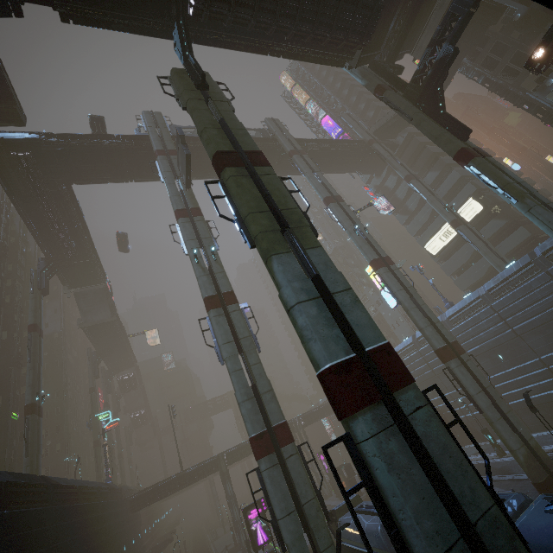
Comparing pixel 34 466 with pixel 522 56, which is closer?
pixel 34 466

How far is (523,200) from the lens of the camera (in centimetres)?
1504

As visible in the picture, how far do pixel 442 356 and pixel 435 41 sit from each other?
21.9 meters

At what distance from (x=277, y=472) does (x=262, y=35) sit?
81.1ft

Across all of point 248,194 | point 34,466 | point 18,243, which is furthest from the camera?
point 18,243

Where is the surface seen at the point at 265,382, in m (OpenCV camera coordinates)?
(-0.64, 6.27, 16.38)

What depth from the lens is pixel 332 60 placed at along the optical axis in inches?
807

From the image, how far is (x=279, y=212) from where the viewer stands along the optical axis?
929cm

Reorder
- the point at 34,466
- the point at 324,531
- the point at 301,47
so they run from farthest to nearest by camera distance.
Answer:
the point at 34,466
the point at 301,47
the point at 324,531

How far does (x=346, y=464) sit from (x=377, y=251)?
2973 cm

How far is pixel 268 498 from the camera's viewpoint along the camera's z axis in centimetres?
1338

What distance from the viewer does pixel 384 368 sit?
677 centimetres

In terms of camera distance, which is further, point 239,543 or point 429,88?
point 239,543

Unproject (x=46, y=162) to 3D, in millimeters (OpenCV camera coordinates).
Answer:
(-23371, -11620, 28062)

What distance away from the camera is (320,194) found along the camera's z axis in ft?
99.2

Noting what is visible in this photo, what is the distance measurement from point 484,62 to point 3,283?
69735 millimetres

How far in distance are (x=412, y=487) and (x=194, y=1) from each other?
20.6m

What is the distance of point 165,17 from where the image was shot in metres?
14.5

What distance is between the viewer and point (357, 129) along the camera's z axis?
144 ft

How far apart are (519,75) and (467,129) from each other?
82.6 feet

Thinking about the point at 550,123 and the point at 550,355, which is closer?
the point at 550,355

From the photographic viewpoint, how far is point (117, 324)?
50.5m

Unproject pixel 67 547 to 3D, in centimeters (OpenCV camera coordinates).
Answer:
(-1318, 1711, 1747)
